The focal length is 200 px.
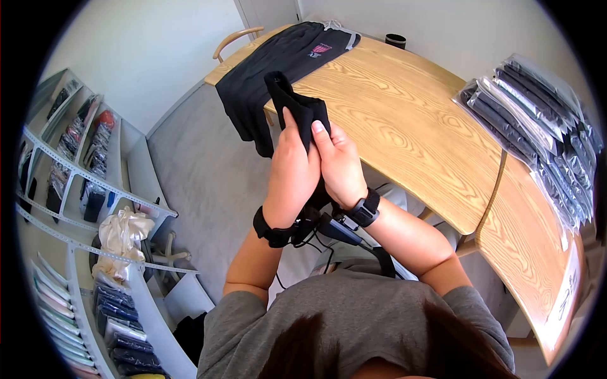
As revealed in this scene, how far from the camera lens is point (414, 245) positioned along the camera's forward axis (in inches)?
10.06

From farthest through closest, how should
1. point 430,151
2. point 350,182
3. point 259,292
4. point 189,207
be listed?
point 189,207
point 430,151
point 259,292
point 350,182

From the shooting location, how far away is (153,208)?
1006mm

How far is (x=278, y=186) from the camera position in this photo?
0.253 m

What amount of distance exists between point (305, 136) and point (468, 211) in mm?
396

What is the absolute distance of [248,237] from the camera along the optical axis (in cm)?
29.8

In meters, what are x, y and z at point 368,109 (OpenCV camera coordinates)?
(0.145, -0.234, 0.469)

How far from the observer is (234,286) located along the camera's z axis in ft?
0.940

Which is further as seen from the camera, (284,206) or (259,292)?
(259,292)

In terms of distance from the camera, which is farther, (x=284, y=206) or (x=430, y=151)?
(x=430, y=151)

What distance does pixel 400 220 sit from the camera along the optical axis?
257 mm

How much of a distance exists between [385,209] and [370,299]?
0.415ft

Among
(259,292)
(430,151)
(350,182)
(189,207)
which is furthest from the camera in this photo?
(189,207)

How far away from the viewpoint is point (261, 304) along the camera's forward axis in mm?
273

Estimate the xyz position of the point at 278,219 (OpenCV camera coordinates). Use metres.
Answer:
(-0.047, 0.030, 0.258)

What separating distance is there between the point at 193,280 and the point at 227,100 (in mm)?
1029

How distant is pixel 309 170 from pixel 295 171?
19 millimetres

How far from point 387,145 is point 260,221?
338 mm

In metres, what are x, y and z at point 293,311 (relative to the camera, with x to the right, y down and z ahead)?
(-0.026, 0.147, 0.216)

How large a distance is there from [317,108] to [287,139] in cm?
5.7

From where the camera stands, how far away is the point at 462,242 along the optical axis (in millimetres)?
566

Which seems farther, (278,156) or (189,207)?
(189,207)

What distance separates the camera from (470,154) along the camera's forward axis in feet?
1.264
